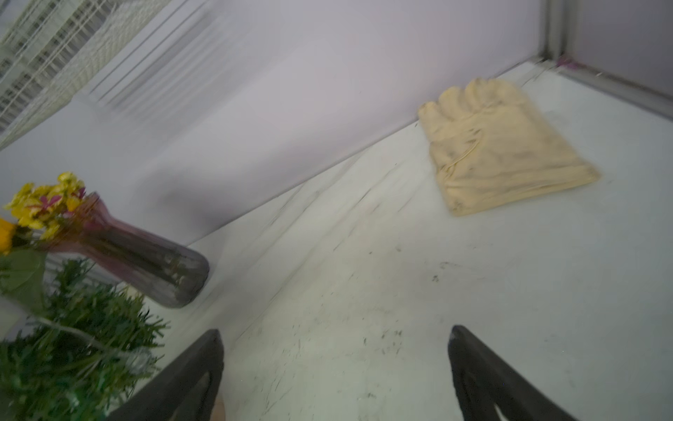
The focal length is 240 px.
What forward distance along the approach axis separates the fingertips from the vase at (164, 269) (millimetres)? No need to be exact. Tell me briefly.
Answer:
255 mm in the pointing direction.
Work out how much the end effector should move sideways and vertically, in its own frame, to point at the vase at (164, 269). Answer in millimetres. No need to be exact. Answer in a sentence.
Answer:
Move the gripper 295 mm left and 189 mm down.
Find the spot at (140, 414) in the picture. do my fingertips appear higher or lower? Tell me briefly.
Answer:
The fingertips are higher in the picture.
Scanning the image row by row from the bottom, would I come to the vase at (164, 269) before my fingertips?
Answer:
No.
